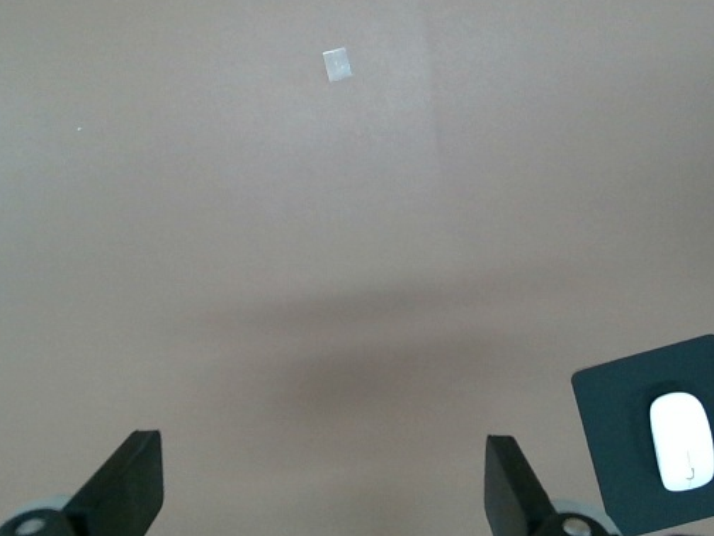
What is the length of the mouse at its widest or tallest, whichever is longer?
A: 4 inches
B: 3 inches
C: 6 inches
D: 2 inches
A
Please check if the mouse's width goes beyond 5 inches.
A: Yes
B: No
B
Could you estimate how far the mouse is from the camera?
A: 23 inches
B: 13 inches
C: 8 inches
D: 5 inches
A
